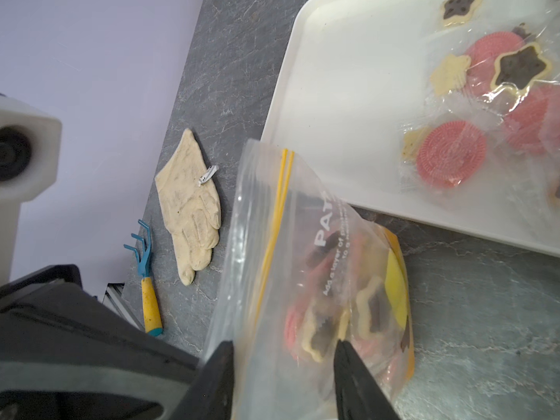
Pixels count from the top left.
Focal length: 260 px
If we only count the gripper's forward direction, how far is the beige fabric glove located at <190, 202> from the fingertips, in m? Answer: approximately 0.333 meters
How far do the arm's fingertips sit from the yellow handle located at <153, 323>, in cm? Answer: approximately 41.4 centimeters
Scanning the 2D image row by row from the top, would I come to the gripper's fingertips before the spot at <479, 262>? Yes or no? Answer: no
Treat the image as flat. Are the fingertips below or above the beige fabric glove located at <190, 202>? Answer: below
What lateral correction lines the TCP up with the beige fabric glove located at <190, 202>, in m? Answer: left: 0.155 meters
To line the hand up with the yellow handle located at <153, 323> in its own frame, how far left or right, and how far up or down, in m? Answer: left: 0.212 meters, down: 0.260 meters
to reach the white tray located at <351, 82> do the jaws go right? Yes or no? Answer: yes
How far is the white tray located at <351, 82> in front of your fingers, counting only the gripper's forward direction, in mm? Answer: approximately 255 millimeters
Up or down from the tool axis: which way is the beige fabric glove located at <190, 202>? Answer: down
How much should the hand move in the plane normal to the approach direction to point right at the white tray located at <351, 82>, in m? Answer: right: 0.075 meters, up: 0.075 meters
